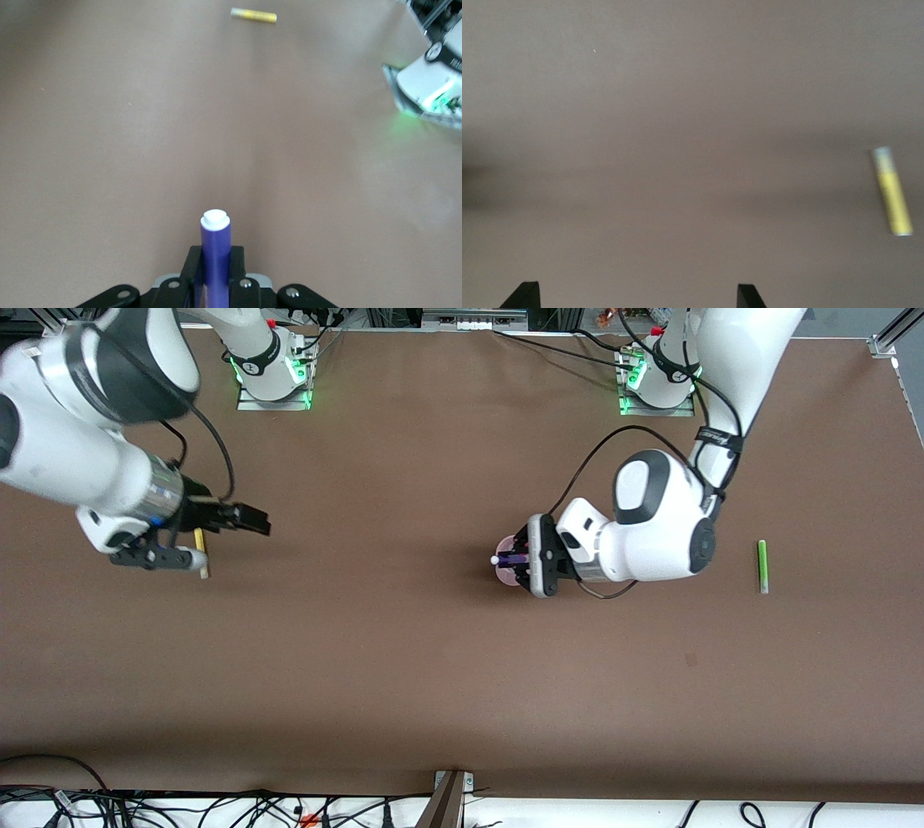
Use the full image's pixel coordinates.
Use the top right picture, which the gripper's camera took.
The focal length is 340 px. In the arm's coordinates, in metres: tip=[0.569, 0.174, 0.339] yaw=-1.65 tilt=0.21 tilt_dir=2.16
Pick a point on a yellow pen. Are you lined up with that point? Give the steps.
Yellow pen: pixel (891, 192)
Going straight down, the gripper lands at: (693, 155)
Offset right in the image ~ 0.270 m
Offset up in the image ~ -0.044 m
Image right, in the arm's axes = (cos(yaw), sin(yaw)) = (cos(-1.65), sin(-1.65)) = (-0.079, -0.997)
Image up, in the arm's axes = (-sin(yaw), cos(yaw)) = (0.997, -0.079)
Move = offset right * image right + offset up * image up = 0.270 * (-0.079, -0.997) + (-0.044) * (0.997, -0.079) = (-0.065, -0.266) m
Goal = tip + move = (0.569, 0.174) + (-0.065, -0.266) = (0.504, -0.092) m
Distance to move = sqrt((-0.065)**2 + (-0.266)**2) = 0.274 m
Lined up (within 0.02 m)? 0.274 >= 0.02, so no
